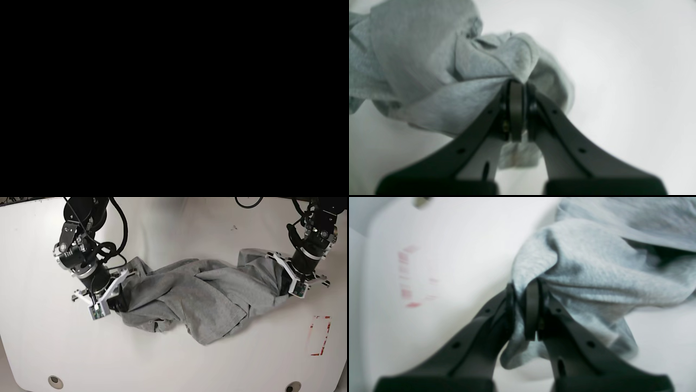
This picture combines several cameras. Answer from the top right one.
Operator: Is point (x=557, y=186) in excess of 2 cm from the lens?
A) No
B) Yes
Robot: B
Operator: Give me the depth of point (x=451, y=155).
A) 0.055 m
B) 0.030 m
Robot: A
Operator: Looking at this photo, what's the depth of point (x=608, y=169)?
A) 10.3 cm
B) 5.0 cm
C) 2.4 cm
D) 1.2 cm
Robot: B
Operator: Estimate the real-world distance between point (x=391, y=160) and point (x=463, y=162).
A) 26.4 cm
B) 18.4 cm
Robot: A
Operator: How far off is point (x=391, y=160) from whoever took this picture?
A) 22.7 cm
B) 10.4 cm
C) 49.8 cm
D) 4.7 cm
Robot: A
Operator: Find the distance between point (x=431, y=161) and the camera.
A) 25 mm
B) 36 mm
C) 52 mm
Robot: C
